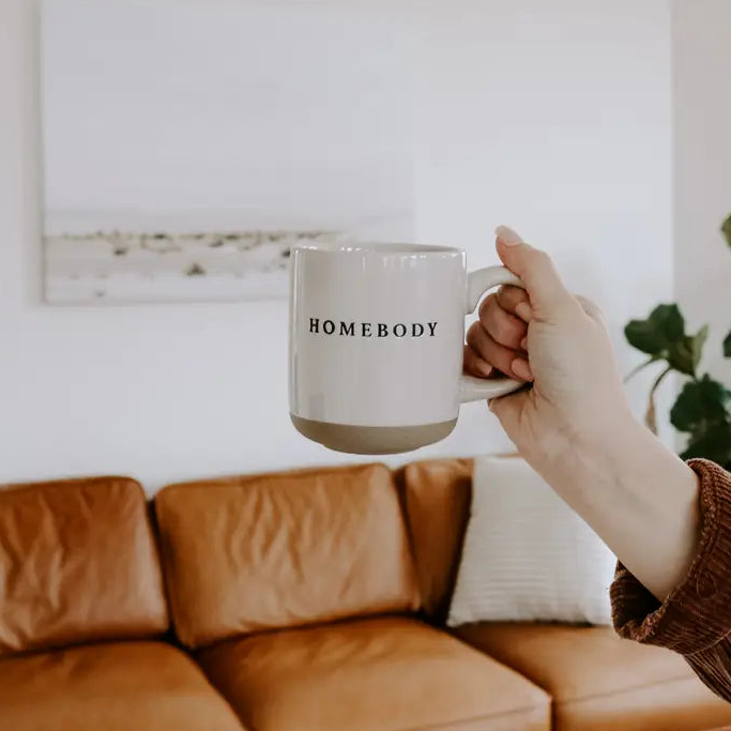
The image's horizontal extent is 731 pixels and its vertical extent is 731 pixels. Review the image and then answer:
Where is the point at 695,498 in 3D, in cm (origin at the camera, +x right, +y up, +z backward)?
(28, -11, -92)

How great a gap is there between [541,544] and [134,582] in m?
0.99

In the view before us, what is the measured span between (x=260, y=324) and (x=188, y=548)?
0.65m

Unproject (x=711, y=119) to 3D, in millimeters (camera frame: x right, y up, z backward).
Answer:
(1061, 756, -3366)

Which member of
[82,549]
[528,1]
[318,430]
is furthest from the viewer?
[528,1]

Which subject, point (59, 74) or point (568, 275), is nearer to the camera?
point (59, 74)

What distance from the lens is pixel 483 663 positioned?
241 cm

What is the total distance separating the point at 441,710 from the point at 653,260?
177 cm

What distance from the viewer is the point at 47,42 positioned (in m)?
2.65

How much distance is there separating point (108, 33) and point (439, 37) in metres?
0.93

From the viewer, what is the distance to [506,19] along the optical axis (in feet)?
10.4

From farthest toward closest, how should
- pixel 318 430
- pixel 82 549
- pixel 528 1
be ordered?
pixel 528 1, pixel 82 549, pixel 318 430

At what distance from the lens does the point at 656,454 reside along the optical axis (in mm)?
936

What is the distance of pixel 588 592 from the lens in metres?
2.64

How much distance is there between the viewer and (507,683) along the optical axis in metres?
2.32

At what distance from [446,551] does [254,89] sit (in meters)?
1.31

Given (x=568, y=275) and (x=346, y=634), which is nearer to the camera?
(x=346, y=634)

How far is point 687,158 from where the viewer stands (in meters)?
3.43

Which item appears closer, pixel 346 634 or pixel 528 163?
pixel 346 634

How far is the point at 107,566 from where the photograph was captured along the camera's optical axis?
8.38 feet

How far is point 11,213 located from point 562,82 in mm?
1622

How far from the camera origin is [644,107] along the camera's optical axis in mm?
3379

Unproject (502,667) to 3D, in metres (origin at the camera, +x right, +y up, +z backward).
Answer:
(0.30, -0.66, -2.42)
